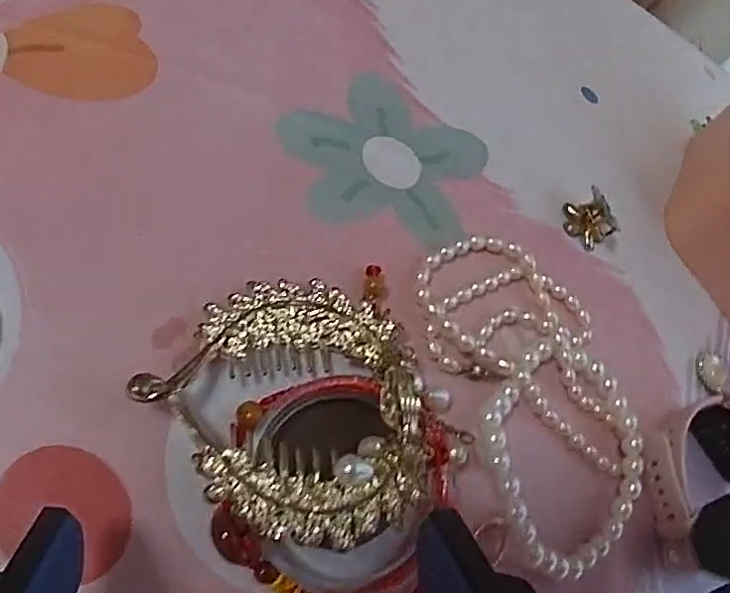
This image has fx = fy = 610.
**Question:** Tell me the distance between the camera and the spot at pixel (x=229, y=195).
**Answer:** 0.178 m

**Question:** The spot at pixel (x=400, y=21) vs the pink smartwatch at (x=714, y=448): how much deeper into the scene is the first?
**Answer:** 0.033 m

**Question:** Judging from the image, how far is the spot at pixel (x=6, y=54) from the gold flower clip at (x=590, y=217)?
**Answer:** 0.223 m

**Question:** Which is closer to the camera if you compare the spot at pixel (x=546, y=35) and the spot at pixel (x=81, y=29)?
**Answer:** The spot at pixel (x=81, y=29)

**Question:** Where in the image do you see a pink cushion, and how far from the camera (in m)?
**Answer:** Can't see any pink cushion

